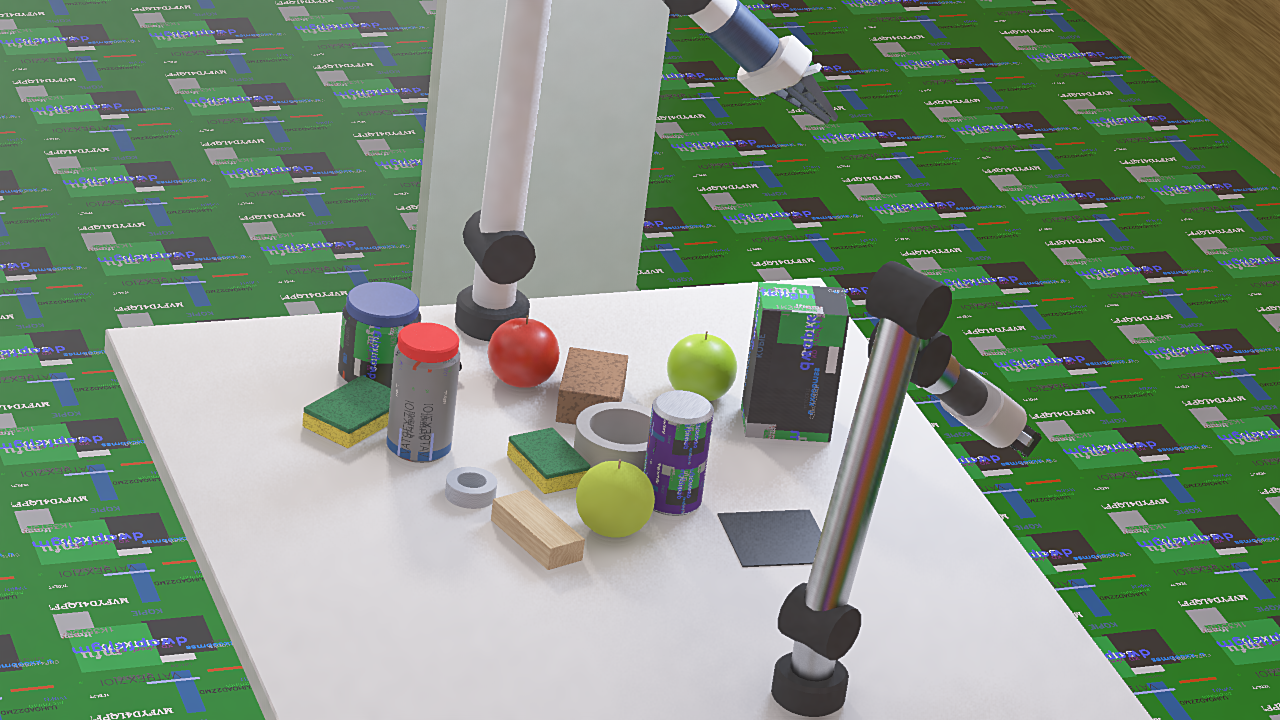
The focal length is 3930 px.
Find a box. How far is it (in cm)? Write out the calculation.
Position in the image: (590, 382)
Opposite edges: (561, 384), (622, 392)
Size in the image = √((622 - 561)² + (392 - 384)²) = 62 px
True size ≈ 6.9 cm
Distance from the camera = focal length · true size / size in the image = 3930 · 6.9 / 62 = 437.4 cm
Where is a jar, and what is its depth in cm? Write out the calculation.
Position in the image: (423, 392)
Opposite edges: (417, 462), (430, 323)
Size in the image = √((430 - 417)² + (462 - 323)²) = 140 px
True size ≈ 15.3 cm
Distance from the camera = focal length · true size / size in the image = 3930 · 15.3 / 140 = 429.5 cm
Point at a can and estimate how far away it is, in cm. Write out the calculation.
Position in the image: (678, 451)
Opposite edges: (669, 515), (685, 391)
Size in the image = √((685 - 669)² + (515 - 391)²) = 125 px
True size ≈ 13.5 cm
Distance from the camera = focal length · true size / size in the image = 3930 · 13.5 / 125 = 424.4 cm
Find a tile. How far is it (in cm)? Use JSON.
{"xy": [772, 537], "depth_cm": 419.3}
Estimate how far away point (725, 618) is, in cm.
405.0
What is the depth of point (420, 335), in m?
4.21
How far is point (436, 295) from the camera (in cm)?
613.2
